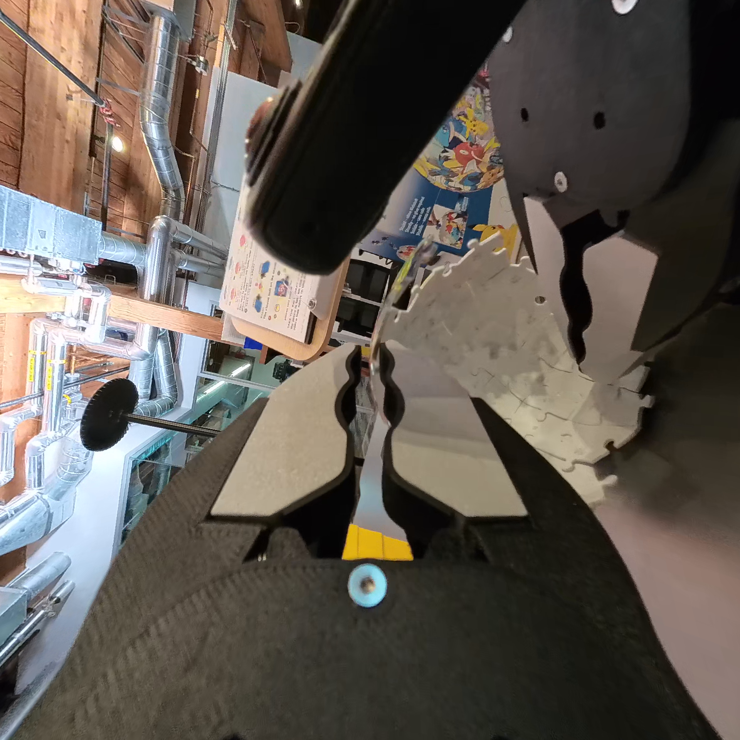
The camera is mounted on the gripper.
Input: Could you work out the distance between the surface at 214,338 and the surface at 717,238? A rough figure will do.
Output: Estimated: 306 centimetres.
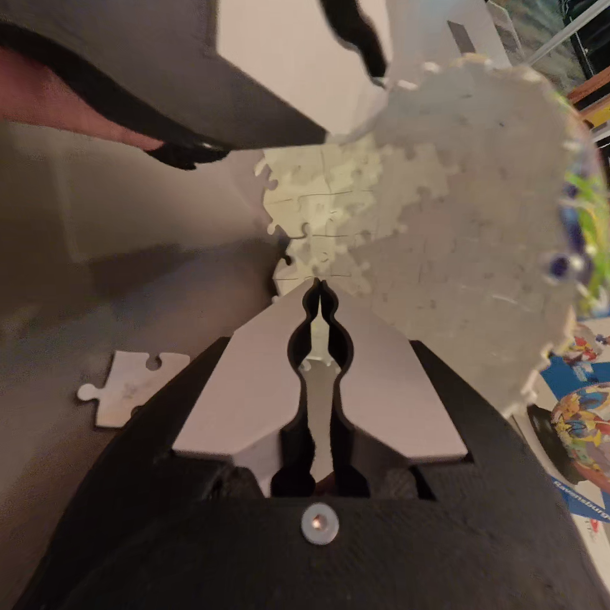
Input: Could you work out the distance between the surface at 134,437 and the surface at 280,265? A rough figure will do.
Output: Estimated: 11 centimetres.
